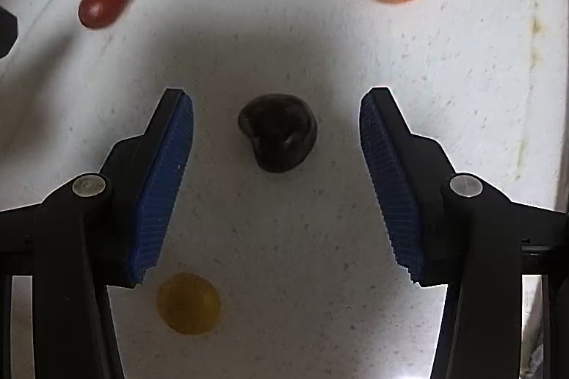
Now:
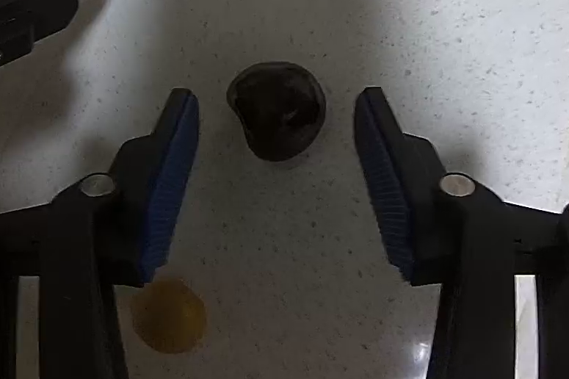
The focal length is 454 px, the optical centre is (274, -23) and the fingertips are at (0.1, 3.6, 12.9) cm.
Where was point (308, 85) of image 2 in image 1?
[304, 112]
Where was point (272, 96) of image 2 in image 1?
[276, 120]
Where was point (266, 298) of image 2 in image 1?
[270, 289]
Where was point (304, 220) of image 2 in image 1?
[299, 223]
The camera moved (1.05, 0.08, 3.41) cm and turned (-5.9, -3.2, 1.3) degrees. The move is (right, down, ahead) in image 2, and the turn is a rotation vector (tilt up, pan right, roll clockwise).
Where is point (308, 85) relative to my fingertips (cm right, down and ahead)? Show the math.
Match in image 1: (304, 112)
Lens distortion: too large to triangulate
Estimated depth ≈ 12.4 cm
Right of the camera = (x - centre x) × depth / focal length = (308 - 274) × 12.4 / 454 = 0.9 cm
Down from the camera = (y - centre y) × depth / focal length = (85 - (-23)) × 12.4 / 454 = 2.9 cm
Offset = (right, down, depth) - fingertips = (0.9, 2.9, 12.4) - (0.1, 3.6, 12.9) = (0.8, -0.7, -0.5) cm
Would closing now pinch that exact spot? yes
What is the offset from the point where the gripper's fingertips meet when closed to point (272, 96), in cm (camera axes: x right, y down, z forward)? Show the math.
Match in image 1: (276, 120)
Lens distortion: small
Corrected for the turn = (276, 120) rotated by (5.9, 3.2, -1.3) degrees = (304, 70)
Disparity in x = 304 - 272 = 32 px
Pixels from centre = 304 - 274 = 30 px
Depth = (focal length × move right - pixels from centre × move ahead) / disparity = (454 × 1.05 - 30 × 3.41) / 32 = (476.7 - 102.3) / 32 = 374.4 / 32 = 11.7 cm
Right of the camera = (x - centre x) × depth / focal length = (272 - 274) × 11.7 / 454 = -0.1 cm
Down from the camera = (y - centre y) × depth / focal length = (96 - (-23)) × 11.7 / 454 = 3.1 cm
Offset = (right, down, depth) - fingertips = (-0.1, 3.1, 11.7) - (0.1, 3.6, 12.9) = (-0.2, -0.5, -1.2) cm
Would closing now pinch that exact spot? yes
